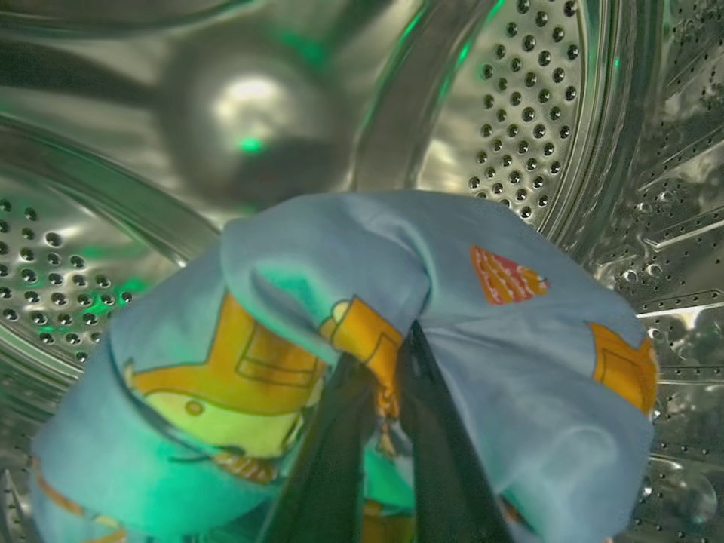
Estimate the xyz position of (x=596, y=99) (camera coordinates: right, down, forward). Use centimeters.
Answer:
(15.9, -11.8, 23.5)

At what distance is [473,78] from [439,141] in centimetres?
4.7

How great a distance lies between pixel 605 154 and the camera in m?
0.24

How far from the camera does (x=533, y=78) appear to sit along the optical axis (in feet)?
0.82

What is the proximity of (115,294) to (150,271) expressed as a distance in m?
0.03

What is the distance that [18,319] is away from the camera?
0.28 meters

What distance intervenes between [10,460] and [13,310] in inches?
4.38

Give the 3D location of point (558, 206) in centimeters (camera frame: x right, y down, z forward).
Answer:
(15.6, -5.2, 28.1)

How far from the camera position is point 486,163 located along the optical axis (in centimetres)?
27.7

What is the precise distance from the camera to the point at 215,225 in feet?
0.86

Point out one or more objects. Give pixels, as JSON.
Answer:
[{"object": "clothes", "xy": [517, 362]}]

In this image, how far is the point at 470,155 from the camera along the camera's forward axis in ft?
0.89

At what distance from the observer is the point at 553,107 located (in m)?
0.26

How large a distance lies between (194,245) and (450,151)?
19.4cm

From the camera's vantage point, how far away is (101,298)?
0.28m
